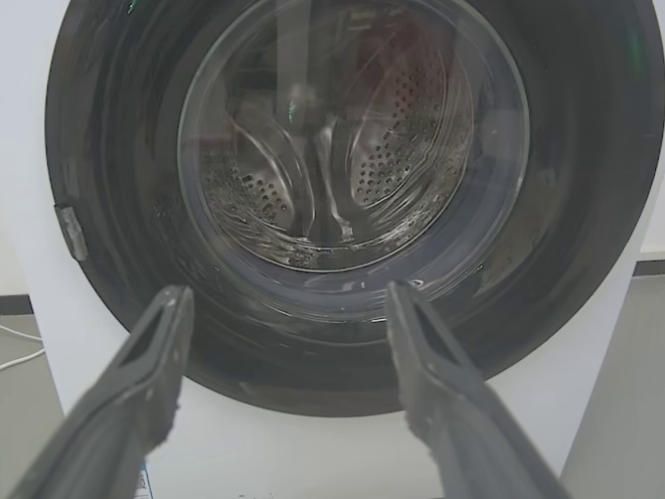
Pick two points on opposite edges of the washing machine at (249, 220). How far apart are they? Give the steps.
Actual span ~ 54.8 cm
Edge pixels: (8, 220), (644, 220)
Span in pixels = 644 - 8 = 636 px
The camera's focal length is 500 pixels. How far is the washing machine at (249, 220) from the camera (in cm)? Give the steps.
Distance from the camera = focal length * actual span / span in pixels = 500 * 54.8 / 636 = 43.1 cm
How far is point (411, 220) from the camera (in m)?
0.522
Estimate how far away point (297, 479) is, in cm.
60.9
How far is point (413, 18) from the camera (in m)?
0.399
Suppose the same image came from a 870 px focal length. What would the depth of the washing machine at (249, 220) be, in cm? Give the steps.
Distance from the camera = focal length * actual span / span in pixels = 870 * 54.8 / 636 = 75.0 cm
